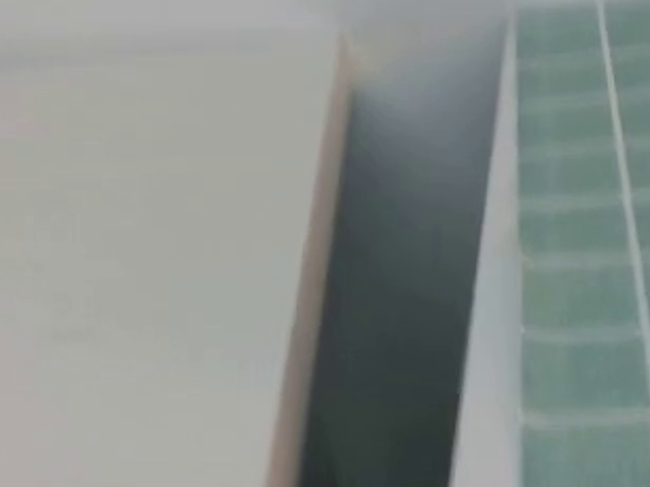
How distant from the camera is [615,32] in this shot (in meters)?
0.59

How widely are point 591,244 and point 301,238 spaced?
0.379 ft

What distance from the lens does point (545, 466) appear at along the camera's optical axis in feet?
1.19

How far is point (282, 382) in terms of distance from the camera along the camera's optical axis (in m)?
0.43

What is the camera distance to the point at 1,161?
60.4 cm

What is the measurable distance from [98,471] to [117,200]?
17.6 centimetres

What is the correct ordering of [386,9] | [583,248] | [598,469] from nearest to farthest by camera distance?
[598,469] < [583,248] < [386,9]

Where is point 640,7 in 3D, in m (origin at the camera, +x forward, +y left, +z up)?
(0.608, -0.149, 0.112)

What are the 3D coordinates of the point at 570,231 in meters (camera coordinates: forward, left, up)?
(0.460, -0.088, 0.004)

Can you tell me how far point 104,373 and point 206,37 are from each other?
265mm

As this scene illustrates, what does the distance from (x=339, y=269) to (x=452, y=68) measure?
14.1 cm

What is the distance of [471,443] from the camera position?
377mm

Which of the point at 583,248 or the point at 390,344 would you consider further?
the point at 390,344

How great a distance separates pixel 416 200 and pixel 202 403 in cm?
30.0

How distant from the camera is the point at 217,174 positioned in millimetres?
557

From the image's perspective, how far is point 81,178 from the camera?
1.888 feet

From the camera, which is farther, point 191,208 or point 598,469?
point 191,208

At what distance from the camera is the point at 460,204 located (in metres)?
0.70

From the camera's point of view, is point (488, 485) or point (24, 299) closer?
point (488, 485)

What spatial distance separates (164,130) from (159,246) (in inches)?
4.10

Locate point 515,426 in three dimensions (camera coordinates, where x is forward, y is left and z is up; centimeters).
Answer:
(37.9, -5.7, -5.5)

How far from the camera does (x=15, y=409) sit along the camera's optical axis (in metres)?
0.44

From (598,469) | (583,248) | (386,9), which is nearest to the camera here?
(598,469)
